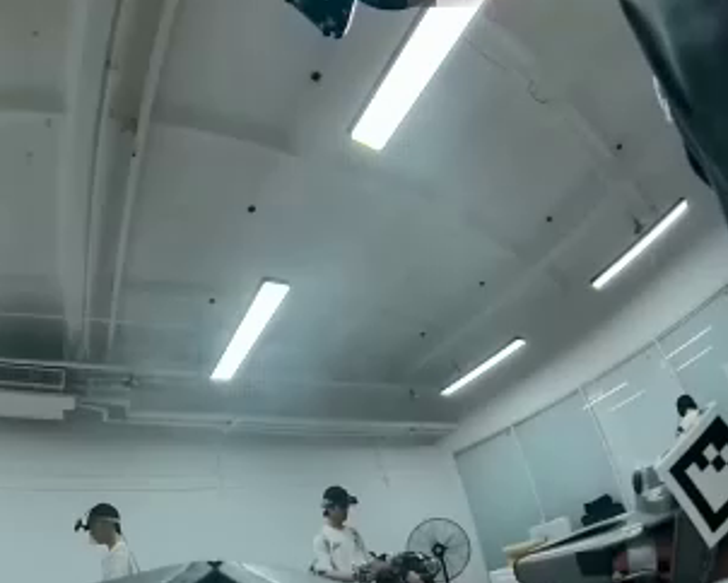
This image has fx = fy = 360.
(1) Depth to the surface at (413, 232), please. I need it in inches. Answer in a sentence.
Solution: The surface at (413, 232) sits 146.5 inches from the camera.
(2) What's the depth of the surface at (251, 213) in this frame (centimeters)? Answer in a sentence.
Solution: From the lens, the surface at (251, 213) is about 283.2 centimeters away.
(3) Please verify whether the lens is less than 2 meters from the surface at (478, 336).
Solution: no
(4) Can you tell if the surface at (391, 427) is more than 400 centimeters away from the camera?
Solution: yes
